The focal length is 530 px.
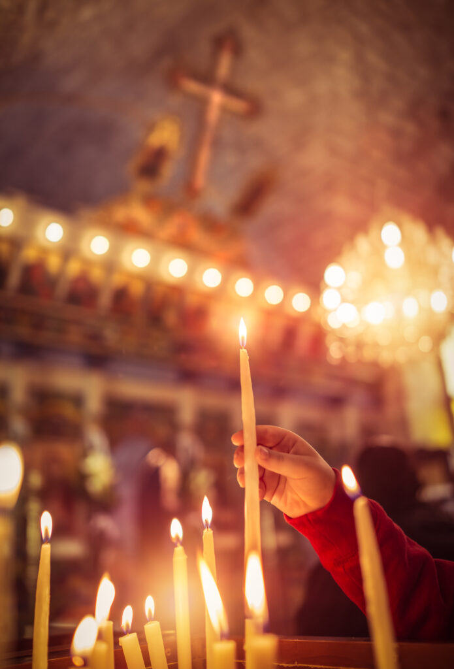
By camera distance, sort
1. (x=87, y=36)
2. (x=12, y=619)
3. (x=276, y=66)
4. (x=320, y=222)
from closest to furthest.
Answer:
(x=12, y=619) → (x=87, y=36) → (x=276, y=66) → (x=320, y=222)

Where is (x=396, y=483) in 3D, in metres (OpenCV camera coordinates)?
(0.73, 0.64, 2.27)

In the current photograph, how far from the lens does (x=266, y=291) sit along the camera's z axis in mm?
6648

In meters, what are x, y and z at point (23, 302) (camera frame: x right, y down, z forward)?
(-2.00, -0.32, 5.18)

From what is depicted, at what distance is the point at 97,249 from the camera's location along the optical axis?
5.50 m

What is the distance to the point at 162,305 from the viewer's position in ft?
20.2

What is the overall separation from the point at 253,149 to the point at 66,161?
237 centimetres

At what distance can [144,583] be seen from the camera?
4.29m

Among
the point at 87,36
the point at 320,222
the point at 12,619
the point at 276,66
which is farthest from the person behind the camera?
the point at 320,222

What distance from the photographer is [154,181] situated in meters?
6.46

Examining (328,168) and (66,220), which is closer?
(66,220)

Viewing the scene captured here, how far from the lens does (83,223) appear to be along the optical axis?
5461 mm

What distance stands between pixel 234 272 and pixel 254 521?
19.3ft

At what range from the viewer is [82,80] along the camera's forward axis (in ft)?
18.1

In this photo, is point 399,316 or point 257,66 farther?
point 257,66

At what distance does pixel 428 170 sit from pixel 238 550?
491 cm

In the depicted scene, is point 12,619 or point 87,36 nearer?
point 12,619

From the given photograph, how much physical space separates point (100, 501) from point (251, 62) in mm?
5062

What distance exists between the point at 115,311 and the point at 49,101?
227 centimetres

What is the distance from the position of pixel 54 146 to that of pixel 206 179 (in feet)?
6.43

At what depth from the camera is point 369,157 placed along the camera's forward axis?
6.64m

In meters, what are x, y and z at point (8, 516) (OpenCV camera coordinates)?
(-0.23, 0.20, 0.57)

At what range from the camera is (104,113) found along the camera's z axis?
600cm
